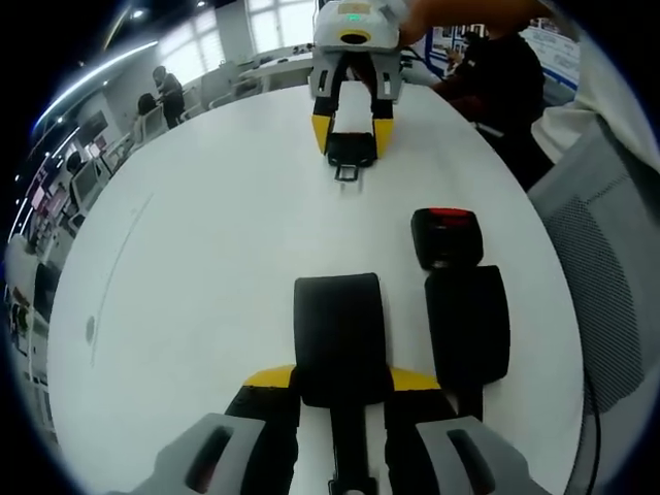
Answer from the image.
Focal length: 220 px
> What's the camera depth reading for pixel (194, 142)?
around 35.1cm
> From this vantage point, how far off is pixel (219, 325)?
around 14.8cm
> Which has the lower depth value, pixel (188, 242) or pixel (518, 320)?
pixel (518, 320)
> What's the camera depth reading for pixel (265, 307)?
around 15.4cm
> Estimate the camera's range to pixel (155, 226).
around 21.7cm
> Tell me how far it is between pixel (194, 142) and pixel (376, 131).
around 41.4cm
